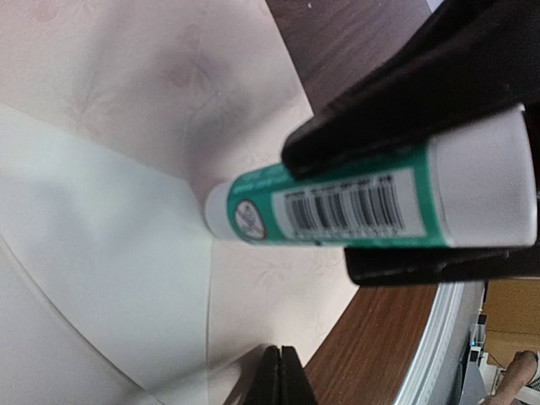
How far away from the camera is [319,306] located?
11.5 centimetres

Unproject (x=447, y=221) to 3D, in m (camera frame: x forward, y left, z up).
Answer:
(0.033, -0.023, -0.001)

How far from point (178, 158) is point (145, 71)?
0.027 meters

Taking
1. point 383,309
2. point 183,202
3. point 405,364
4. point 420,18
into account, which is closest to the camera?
point 183,202

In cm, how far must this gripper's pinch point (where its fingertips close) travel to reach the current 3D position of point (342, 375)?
6.0

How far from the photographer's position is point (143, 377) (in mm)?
63

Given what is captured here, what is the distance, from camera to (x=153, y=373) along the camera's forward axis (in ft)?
0.214

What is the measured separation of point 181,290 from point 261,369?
0.033 meters

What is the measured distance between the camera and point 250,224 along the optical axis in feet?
0.200

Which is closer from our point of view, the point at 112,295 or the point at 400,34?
the point at 112,295

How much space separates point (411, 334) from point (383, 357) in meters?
0.054

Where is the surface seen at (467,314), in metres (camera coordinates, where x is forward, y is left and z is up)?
(0.424, -0.352, -0.192)

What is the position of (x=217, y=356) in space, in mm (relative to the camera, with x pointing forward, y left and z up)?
(80, 19, -46)

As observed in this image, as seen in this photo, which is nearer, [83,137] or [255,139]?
[83,137]

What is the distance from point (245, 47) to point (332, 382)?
15.5 cm

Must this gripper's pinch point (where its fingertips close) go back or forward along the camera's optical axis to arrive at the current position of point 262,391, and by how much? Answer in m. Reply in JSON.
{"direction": "back", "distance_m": 0.029}

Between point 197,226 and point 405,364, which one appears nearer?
point 197,226

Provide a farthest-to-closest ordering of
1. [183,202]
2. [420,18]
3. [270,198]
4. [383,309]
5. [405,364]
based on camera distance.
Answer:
[420,18], [405,364], [383,309], [183,202], [270,198]

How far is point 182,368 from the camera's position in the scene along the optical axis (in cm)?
7.1

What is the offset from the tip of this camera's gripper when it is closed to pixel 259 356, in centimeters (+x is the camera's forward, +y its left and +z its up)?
(-0.1, 0.7, 0.1)

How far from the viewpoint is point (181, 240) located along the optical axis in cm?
7.4

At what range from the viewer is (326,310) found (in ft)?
0.392

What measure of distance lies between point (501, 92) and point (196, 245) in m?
0.076

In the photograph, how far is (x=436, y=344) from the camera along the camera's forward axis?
0.860 feet

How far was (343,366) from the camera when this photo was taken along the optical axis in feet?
0.431

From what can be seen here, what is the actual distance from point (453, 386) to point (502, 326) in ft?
7.373

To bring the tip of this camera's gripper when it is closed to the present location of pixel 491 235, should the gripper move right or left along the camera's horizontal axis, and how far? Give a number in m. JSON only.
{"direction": "right", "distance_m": 0.028}
